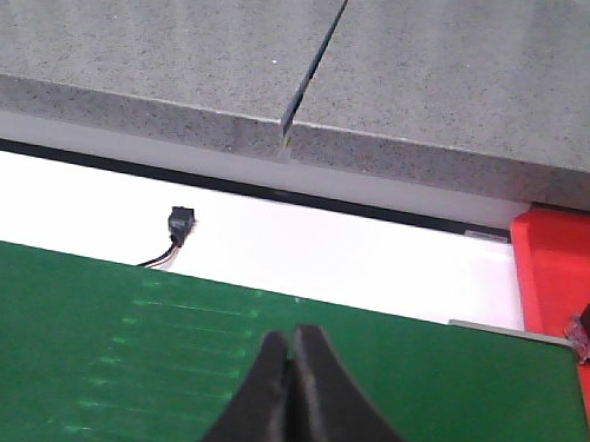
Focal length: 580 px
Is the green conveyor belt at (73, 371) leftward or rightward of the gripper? Left
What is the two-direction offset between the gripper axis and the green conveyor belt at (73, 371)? Left 12.4 centimetres, down 12.7 centimetres
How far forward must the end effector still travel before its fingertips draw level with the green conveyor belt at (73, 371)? ~17.9 centimetres
